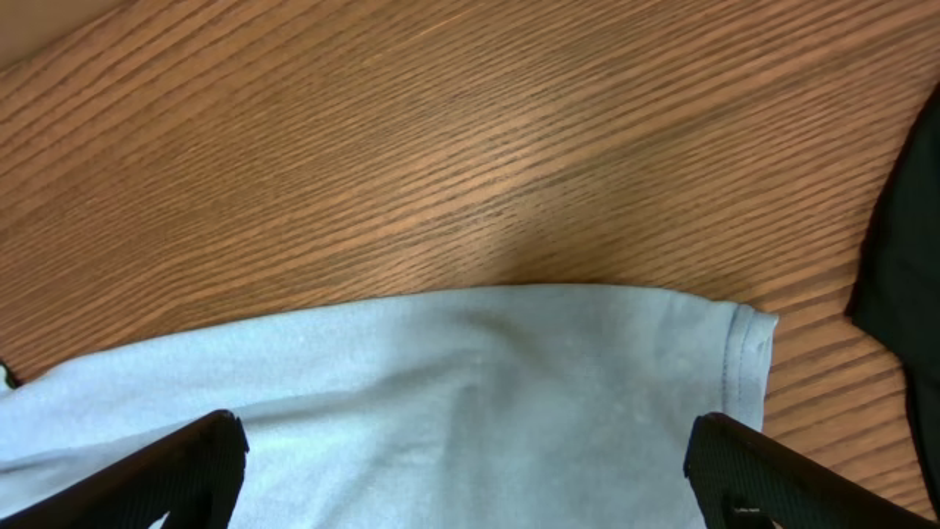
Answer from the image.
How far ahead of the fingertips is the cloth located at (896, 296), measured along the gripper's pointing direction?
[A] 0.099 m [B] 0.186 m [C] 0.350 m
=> A
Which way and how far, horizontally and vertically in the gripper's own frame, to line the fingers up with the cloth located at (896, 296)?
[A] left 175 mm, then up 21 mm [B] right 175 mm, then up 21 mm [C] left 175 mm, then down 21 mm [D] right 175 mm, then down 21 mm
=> D
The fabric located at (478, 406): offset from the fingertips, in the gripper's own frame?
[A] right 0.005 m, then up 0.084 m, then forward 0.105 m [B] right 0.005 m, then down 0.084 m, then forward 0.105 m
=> B
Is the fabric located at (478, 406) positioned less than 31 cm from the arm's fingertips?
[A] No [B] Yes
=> B
